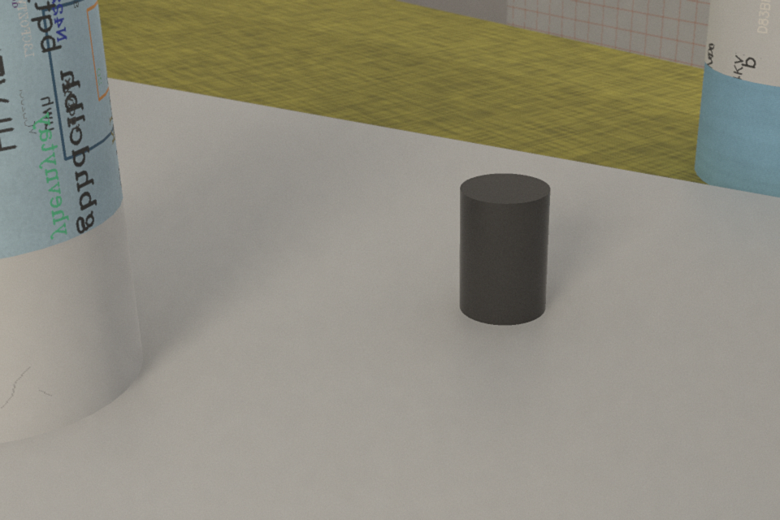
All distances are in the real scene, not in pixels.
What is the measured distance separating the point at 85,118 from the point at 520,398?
0.352ft

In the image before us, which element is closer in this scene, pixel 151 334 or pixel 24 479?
pixel 24 479

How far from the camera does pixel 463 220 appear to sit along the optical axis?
0.257 m

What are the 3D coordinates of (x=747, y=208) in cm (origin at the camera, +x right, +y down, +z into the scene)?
(11.1, -1.6, 33.0)

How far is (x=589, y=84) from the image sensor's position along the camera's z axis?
50.6 centimetres

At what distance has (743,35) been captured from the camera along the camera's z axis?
0.345m

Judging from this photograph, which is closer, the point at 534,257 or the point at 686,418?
the point at 686,418

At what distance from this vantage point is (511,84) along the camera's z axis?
0.509 metres

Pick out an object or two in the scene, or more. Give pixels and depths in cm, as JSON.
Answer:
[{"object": "cylinder", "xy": [504, 248], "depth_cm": 25.2}]

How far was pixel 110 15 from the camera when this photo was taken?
69.7cm

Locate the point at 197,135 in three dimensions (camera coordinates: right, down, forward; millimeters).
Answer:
(-75, -49, 415)

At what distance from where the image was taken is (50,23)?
0.197 m

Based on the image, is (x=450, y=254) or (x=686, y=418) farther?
(x=450, y=254)

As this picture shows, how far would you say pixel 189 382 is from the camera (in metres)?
0.239

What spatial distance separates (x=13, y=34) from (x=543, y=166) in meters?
0.217

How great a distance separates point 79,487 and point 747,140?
24.8cm

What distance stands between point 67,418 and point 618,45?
1.693m

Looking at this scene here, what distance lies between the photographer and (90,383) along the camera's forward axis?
0.737 ft
